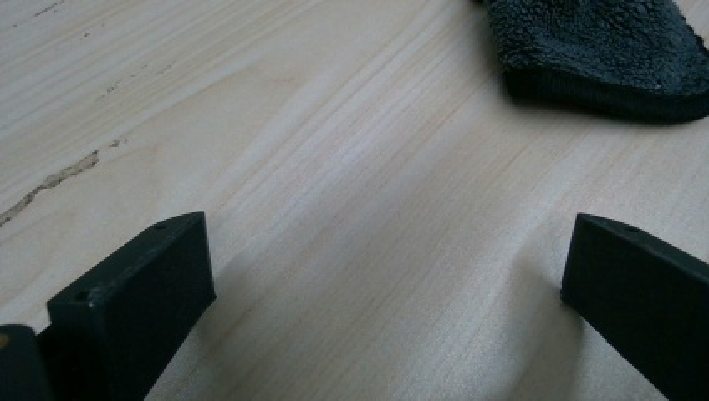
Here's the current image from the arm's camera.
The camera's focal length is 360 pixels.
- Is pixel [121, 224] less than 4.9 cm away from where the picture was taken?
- No.
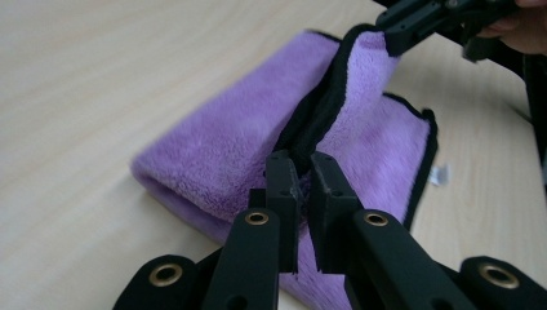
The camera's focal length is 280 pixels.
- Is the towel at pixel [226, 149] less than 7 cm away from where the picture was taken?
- No.
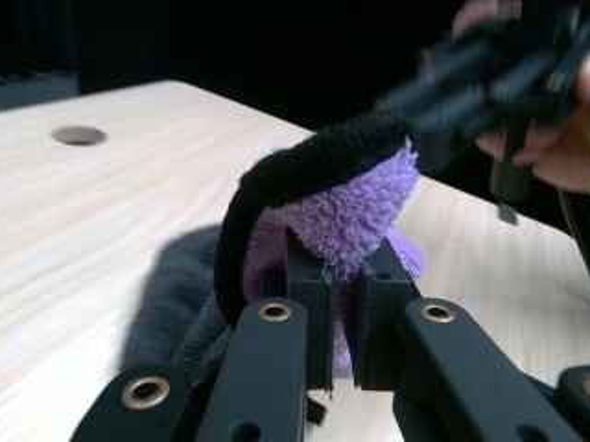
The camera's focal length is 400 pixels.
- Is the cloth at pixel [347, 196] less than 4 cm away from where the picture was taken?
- No.
